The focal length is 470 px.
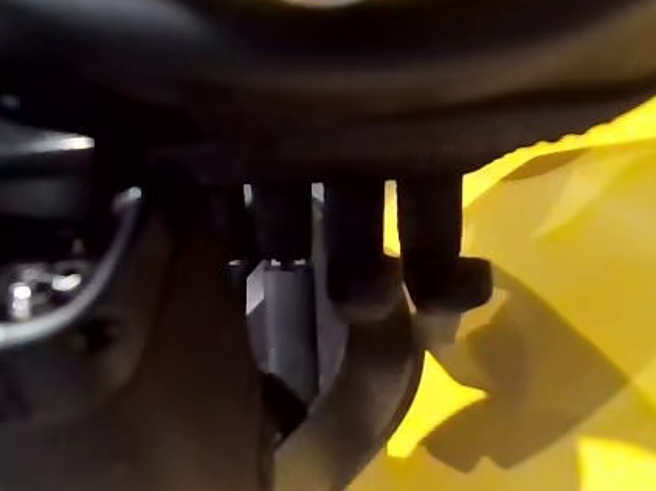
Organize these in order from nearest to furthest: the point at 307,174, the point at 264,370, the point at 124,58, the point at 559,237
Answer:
the point at 124,58
the point at 307,174
the point at 264,370
the point at 559,237

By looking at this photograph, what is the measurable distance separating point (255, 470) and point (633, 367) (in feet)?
0.35

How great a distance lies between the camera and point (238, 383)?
0.228ft

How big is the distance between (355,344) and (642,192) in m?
0.10

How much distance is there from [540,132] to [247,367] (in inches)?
2.09

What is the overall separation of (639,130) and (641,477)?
0.346 ft

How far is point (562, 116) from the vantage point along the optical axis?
6.4 centimetres

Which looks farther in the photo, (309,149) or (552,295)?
(552,295)

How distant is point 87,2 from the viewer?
0.145ft

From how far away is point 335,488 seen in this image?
0.13 m

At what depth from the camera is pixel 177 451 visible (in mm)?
62

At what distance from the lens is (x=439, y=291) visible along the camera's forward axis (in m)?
0.11

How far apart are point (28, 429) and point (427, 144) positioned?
0.06 m

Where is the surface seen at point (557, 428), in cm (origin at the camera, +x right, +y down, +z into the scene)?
(6.2, 5.0, 13.4)

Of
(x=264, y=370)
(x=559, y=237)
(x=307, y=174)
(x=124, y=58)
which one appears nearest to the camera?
(x=124, y=58)

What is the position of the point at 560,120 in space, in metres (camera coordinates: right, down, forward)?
(0.030, -0.016, 0.065)

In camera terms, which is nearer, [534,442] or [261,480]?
[261,480]

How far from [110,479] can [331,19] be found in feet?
0.20

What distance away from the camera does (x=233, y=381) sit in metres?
0.07

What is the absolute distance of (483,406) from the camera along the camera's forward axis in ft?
0.48

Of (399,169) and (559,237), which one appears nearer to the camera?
(399,169)

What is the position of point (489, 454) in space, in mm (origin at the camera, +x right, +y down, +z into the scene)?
(46, 60, 139)

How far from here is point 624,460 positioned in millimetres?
123
